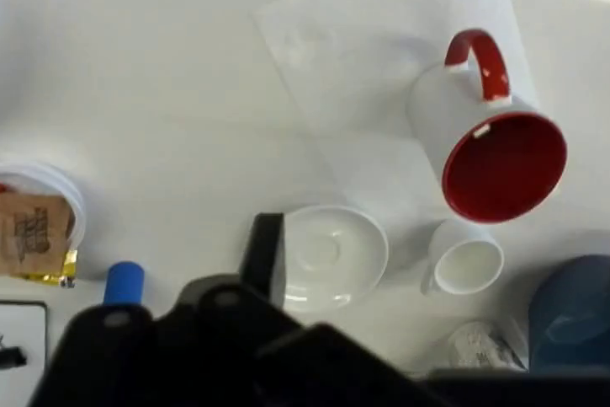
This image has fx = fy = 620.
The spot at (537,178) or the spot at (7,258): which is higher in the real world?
the spot at (537,178)
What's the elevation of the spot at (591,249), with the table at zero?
0 mm
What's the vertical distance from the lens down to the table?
423 mm
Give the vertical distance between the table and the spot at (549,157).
97 mm
